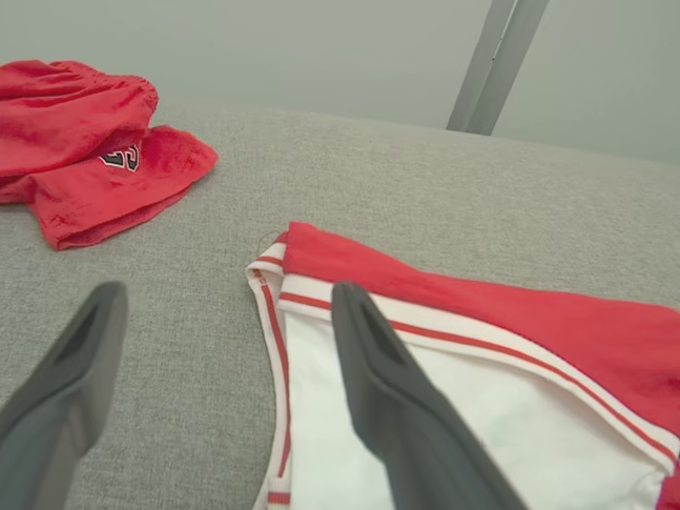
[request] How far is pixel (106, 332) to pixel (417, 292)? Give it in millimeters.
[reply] 171
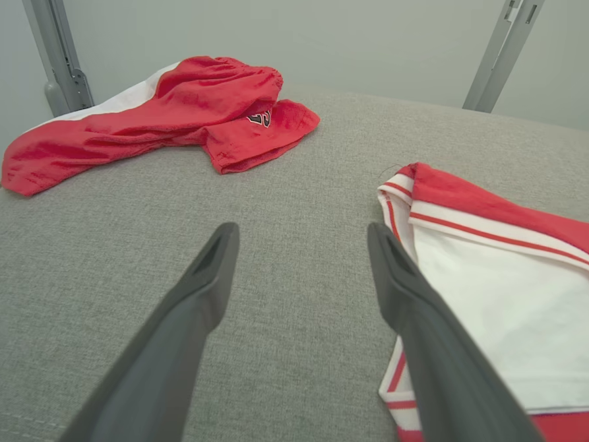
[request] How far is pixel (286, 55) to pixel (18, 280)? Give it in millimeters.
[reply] 704
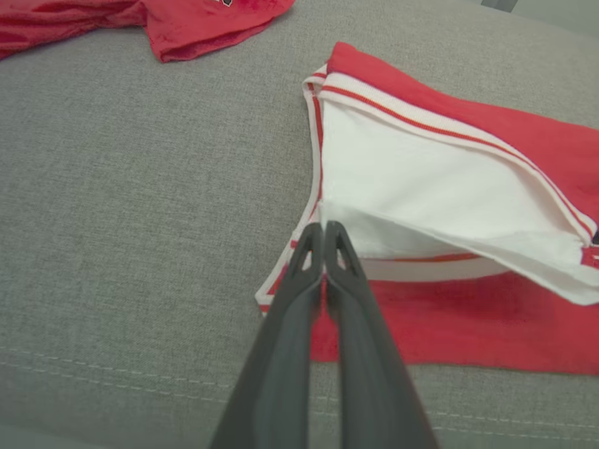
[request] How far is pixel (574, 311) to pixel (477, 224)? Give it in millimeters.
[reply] 74
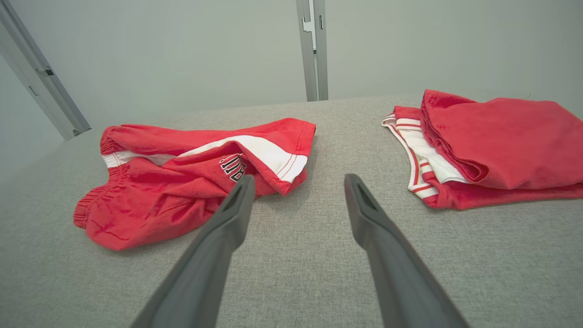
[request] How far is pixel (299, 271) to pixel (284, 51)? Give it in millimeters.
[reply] 686
